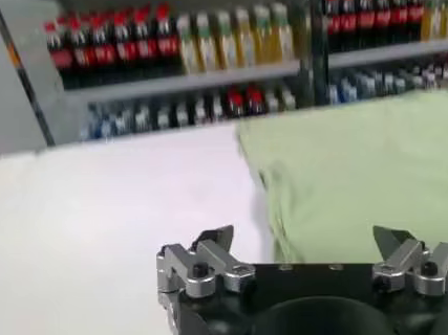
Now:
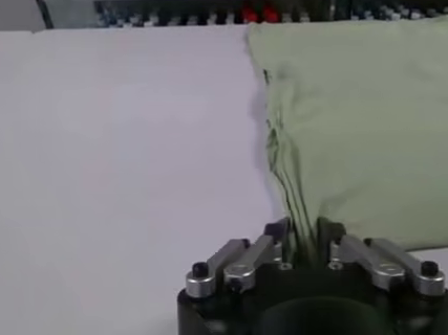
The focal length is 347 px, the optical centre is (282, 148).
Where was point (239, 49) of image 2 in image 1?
[233, 149]
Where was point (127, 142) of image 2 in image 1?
[139, 266]
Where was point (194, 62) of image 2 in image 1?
[192, 168]
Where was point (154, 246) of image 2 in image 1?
out of view
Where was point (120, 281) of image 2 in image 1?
out of view
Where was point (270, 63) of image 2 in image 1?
[264, 163]
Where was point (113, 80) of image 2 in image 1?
[119, 197]
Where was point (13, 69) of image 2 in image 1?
[21, 196]
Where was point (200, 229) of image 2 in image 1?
out of view
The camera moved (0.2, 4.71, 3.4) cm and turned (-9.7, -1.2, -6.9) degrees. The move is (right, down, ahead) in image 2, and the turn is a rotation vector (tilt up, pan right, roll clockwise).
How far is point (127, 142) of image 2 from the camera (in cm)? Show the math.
In image 1: (139, 266)
Lens distortion: small
Corrected for the turn = (139, 266) rotated by (9.7, 1.2, 6.9) degrees = (143, 186)
Shift in y = 186 − 142 = 44 px
Pixels from centre = 186 − 148 = 38 px
Depth = (focal length × move down − pixels from centre × move ahead) / shift = (347 × 4.71 − 38 × 3.4) / 44 = (1634.37 − 129.2) / 44 = 1505.17 / 44 = 34.2 cm
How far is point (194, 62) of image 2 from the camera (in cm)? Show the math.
In image 1: (192, 168)
Lens distortion: small
Corrected for the turn = (192, 168) rotated by (9.7, 1.2, 6.9) degrees = (201, 99)
Shift in y = 99 − 62 = 37 px
Pixels from centre = 99 − 148 = -49 px
Depth = (focal length × move down − pixels from centre × move ahead) / shift = (347 × 4.71 − (-49) × 3.4) / 37 = (1634.37 − (-166.6)) / 37 = 1800.97 / 37 = 48.7 cm
